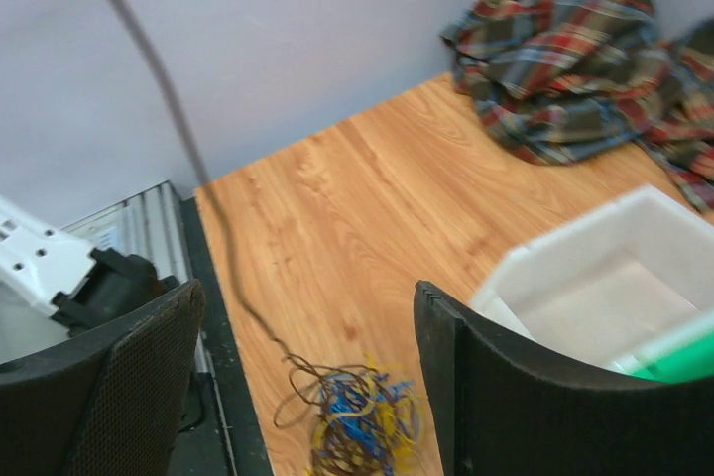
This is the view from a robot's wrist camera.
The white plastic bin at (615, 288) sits 15 in from the gripper's fingertips.
